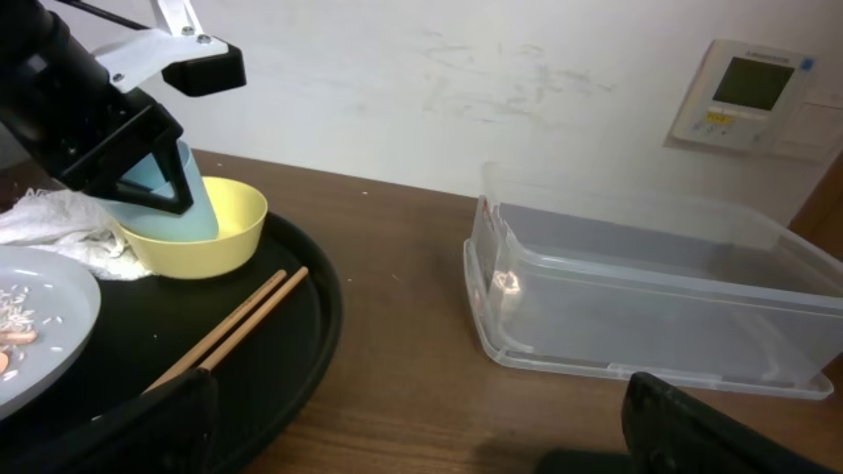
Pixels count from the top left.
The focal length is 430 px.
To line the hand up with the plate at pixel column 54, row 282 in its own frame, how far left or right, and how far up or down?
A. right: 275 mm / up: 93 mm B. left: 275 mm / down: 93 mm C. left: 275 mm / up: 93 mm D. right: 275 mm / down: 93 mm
B.
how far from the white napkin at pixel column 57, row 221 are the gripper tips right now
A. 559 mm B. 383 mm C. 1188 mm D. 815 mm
B.
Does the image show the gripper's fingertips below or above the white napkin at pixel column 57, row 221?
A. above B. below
B.
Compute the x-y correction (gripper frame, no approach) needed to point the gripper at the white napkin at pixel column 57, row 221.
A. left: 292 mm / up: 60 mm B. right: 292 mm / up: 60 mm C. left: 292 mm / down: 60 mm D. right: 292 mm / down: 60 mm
C.
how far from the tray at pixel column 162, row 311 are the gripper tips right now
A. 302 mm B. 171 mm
A.
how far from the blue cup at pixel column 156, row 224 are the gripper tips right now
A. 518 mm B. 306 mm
B.
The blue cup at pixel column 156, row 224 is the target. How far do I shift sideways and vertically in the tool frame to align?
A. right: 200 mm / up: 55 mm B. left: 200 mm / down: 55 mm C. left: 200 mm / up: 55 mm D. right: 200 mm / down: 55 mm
B.
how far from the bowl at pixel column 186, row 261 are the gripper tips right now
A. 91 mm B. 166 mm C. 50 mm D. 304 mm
D.
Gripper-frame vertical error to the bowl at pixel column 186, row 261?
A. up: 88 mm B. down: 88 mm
B.
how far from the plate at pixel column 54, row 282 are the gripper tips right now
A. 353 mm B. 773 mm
A.
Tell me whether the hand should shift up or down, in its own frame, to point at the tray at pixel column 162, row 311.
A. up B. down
B.
